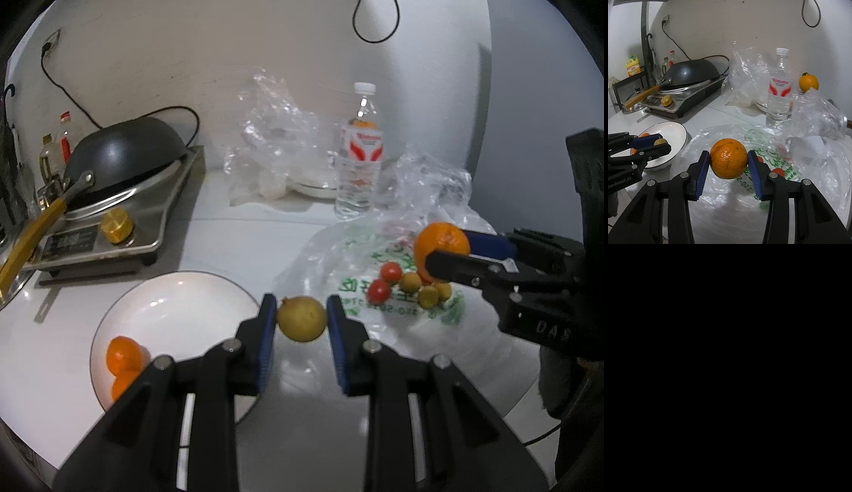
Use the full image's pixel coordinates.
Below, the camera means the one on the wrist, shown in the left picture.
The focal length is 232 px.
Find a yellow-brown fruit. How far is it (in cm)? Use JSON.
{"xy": [302, 318], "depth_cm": 10.9}
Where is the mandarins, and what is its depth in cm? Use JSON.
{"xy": [122, 356], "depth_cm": 12.9}
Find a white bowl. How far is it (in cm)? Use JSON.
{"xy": [188, 287], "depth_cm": 22.2}
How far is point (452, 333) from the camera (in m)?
0.202
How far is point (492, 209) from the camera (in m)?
0.507
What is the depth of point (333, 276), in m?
0.255
